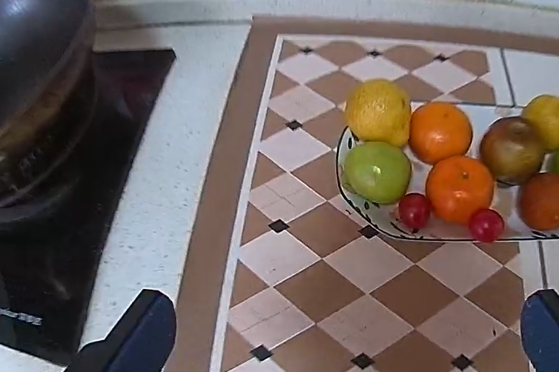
the small lemon at 377,110 to the green apple at 377,170 straight line: 5.5cm.
estimated depth of the green apple at 377,170: 39.2cm.
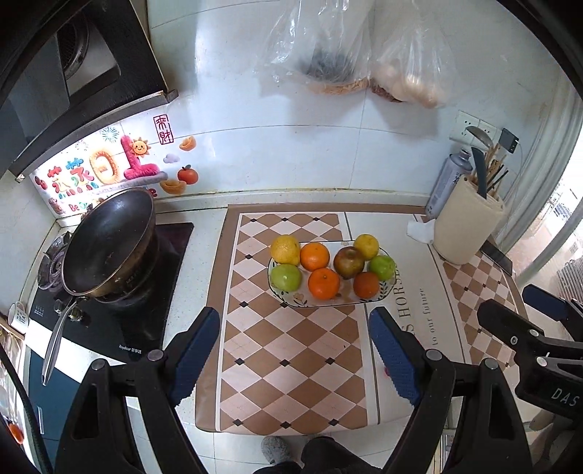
the green apple at 286,277 to the big lemon at 284,249 straight line: 5.6cm.
estimated depth of the big lemon at 284,249: 43.9cm.
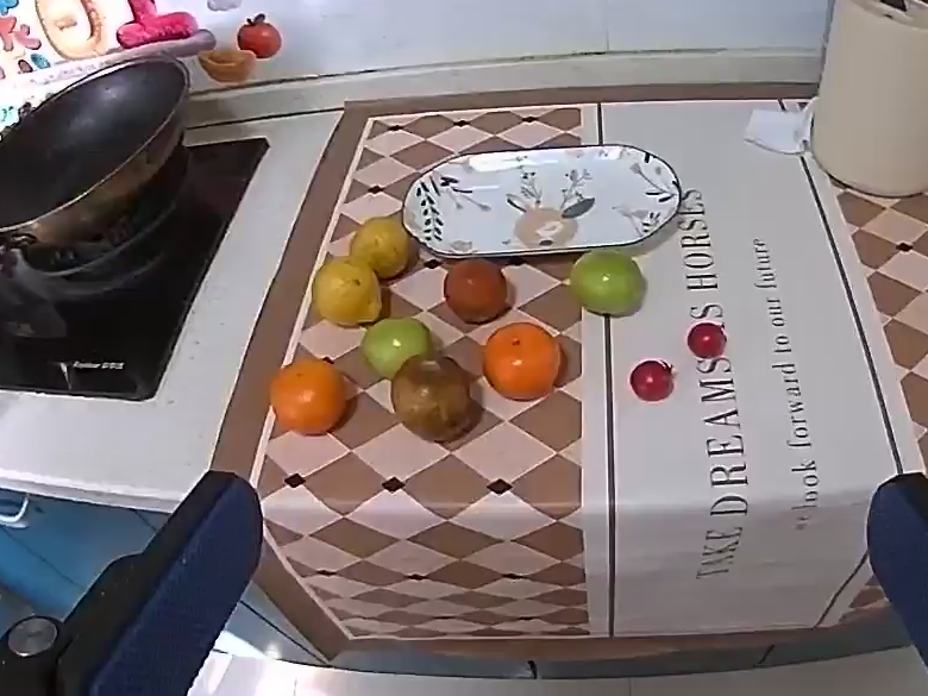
the brown fruit at 432,396 to the cream utensil holder at 895,69 straight line: 51.7cm.
estimated depth of the brown fruit at 432,396: 54.6cm.
